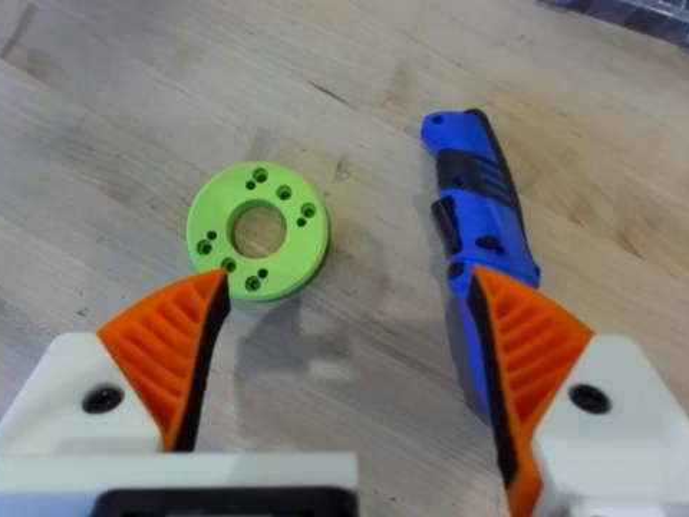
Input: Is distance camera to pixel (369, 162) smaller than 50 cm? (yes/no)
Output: Yes.
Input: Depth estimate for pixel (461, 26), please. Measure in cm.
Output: 36.6 cm.
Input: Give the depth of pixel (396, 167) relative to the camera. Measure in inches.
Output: 13.8 in.
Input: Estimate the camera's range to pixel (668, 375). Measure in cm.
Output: 33.9 cm.
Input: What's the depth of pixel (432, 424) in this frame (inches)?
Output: 12.9 in.
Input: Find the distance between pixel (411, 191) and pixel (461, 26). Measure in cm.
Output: 12.5 cm.
